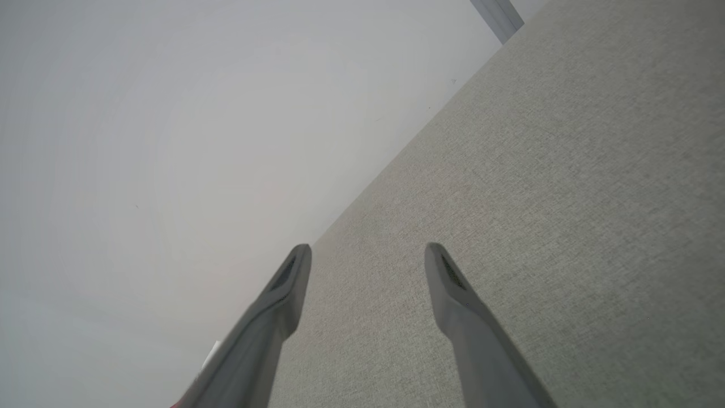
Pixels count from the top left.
Which one is closer up, the surface at (649, 358) or the surface at (657, 106)? Tell me briefly. -> The surface at (649, 358) is closer to the camera.
Find the distance between the surface at (609, 111) and the camera. Tell me briefly. -> It's about 18.7 cm away.
The surface at (648, 84) and the surface at (290, 117): which of them is farther from the lens? Tell me briefly. -> The surface at (290, 117) is more distant.
At what distance from the camera does the surface at (235, 66) appear? Tell me briefly. -> Roughly 52.4 cm.
Find the distance between the surface at (443, 321) and the camera. Tell me briefly. -> About 8.2 cm from the camera.
